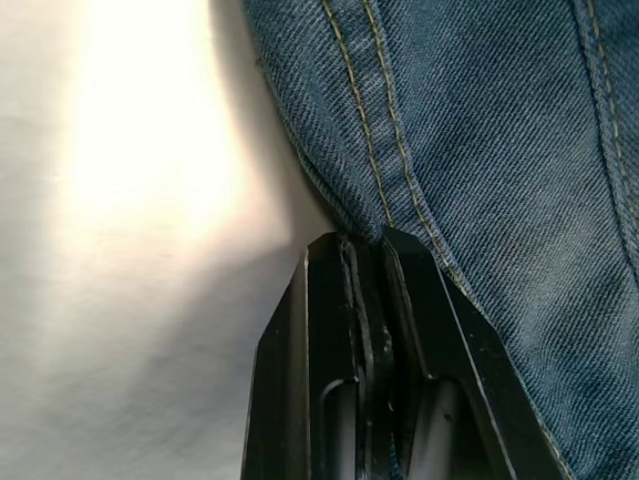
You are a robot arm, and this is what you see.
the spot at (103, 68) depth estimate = 0.074 m
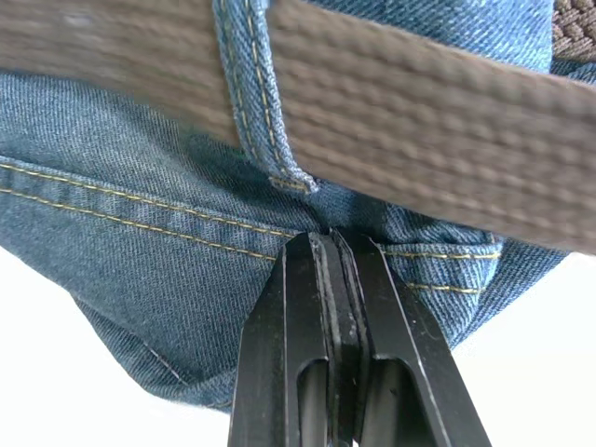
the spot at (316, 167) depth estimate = 0.069 m
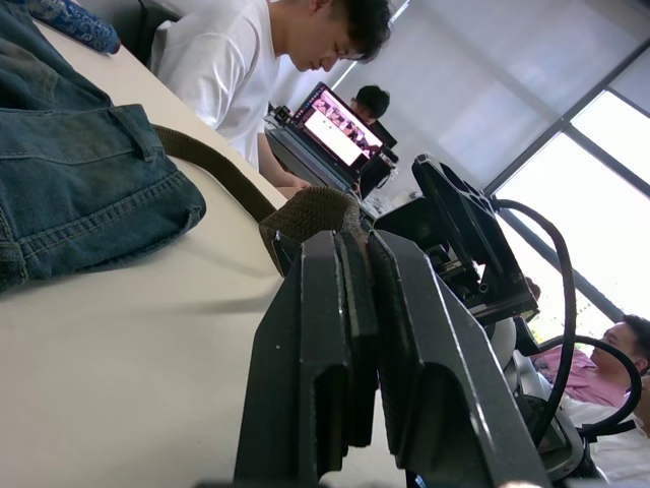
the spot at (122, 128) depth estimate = 0.303 m
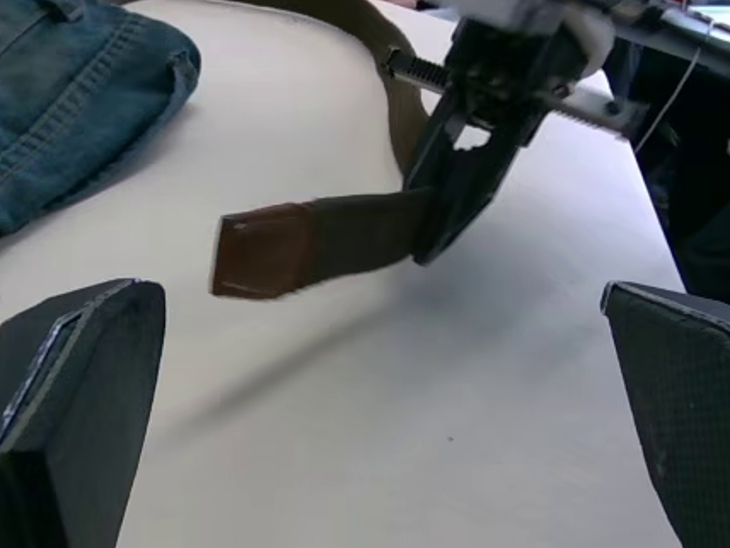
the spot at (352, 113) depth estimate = 0.390 m
